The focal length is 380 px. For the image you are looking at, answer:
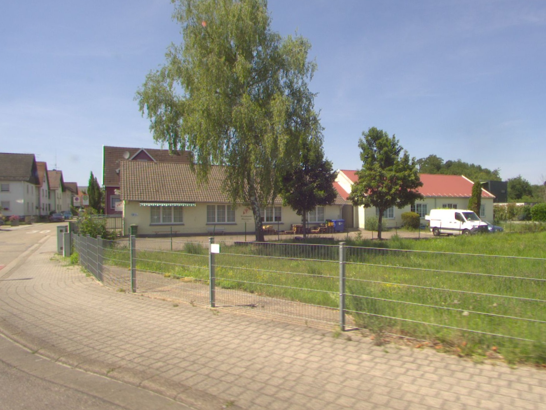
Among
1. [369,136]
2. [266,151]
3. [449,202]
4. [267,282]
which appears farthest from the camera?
[449,202]

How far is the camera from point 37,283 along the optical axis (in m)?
9.93

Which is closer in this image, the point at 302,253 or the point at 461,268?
the point at 461,268

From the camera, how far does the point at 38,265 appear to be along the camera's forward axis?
49.0 ft

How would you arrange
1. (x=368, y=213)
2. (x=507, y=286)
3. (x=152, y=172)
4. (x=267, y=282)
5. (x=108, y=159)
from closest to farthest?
(x=267, y=282)
(x=507, y=286)
(x=152, y=172)
(x=368, y=213)
(x=108, y=159)

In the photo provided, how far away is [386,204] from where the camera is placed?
89.2ft

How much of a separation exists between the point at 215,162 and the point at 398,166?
532 inches

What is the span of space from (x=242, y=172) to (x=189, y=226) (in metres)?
16.3

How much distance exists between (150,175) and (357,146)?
19.0m

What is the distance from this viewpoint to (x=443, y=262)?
16.3 m

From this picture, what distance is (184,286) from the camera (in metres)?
8.92

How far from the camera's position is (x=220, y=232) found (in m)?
34.9

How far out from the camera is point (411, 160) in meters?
28.5

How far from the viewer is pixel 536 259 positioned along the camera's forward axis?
1625 cm

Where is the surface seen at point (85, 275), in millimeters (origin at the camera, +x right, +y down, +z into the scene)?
(-5247, 1917, 11297)

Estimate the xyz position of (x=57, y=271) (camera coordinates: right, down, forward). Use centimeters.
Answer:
(-669, 201, 1263)

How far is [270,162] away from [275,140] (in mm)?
1741

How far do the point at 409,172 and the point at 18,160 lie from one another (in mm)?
67003

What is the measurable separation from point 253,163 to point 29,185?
66.4 m

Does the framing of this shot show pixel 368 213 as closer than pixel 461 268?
No

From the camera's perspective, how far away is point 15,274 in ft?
40.8

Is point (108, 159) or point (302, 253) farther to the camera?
point (108, 159)

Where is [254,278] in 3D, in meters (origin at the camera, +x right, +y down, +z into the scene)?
(-0.44, 1.78, 9.65)
